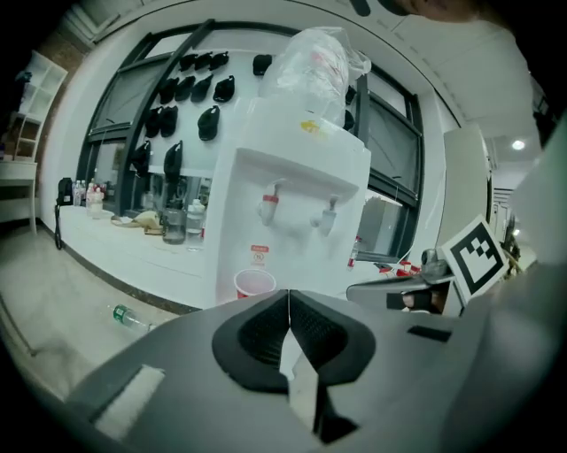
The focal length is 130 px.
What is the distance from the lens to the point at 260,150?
0.631 ft

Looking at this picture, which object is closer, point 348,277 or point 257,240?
point 257,240

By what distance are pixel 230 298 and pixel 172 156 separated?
0.963 meters

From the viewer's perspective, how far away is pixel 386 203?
1.142 metres

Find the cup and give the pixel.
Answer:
(255,284)

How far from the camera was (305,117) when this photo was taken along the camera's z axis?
19.9 centimetres

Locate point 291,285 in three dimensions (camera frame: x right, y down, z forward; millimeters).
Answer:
(13, 137, 289)

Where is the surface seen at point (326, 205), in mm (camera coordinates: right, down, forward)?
(86, -42, 279)

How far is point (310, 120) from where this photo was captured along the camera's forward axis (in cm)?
20.3

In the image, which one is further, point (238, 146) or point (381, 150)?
point (381, 150)

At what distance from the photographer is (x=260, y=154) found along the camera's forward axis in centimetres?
19.8

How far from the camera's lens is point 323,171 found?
0.225 m

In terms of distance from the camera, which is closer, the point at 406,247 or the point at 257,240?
the point at 257,240

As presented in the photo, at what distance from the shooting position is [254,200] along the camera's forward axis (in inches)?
9.41

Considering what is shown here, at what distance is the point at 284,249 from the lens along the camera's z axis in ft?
0.890

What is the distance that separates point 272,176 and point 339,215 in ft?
0.549

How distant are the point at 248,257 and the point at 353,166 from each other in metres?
0.277

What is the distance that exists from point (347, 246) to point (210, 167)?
0.920 m
